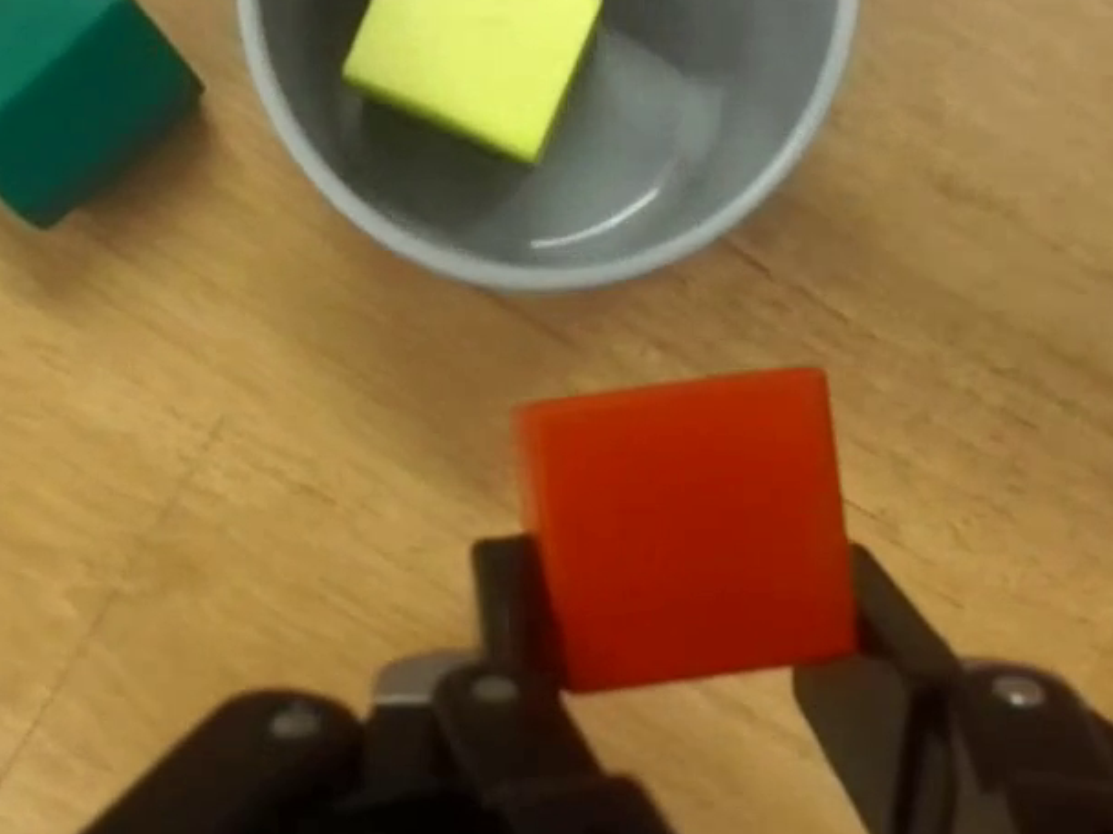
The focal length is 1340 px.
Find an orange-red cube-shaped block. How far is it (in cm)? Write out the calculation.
Location: (689, 534)
Opposite edges: (539, 550), (842, 509)
Apparent span = sqrt((842 - 539)**2 + (550 - 509)**2) = 306 px
True span ~ 3.2 cm
Depth = focal length * true span / apparent span = 1340 * 3.2 / 306 = 14.0 cm
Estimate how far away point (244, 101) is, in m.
0.244
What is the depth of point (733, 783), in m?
0.244
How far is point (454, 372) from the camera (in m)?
0.244
